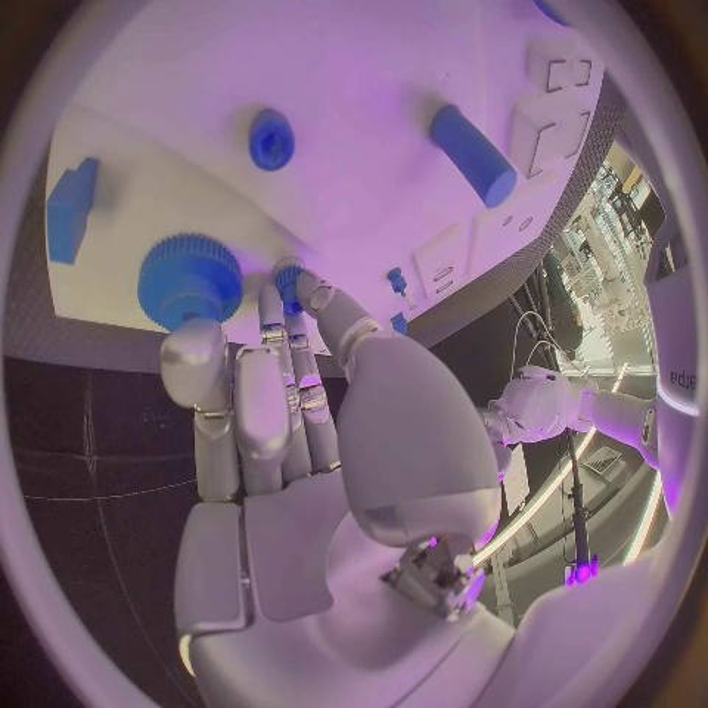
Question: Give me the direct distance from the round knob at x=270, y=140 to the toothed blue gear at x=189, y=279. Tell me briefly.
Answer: Just about 0.072 m.

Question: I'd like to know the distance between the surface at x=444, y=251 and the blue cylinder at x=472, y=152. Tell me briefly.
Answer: roughly 0.123 m

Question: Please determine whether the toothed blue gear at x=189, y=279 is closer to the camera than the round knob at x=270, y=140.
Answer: No.

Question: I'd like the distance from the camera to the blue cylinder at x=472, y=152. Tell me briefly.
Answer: I'd estimate 0.050 m.

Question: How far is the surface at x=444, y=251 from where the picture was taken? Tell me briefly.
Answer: Close to 0.163 m.

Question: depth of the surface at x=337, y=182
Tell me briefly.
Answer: About 0.071 m.

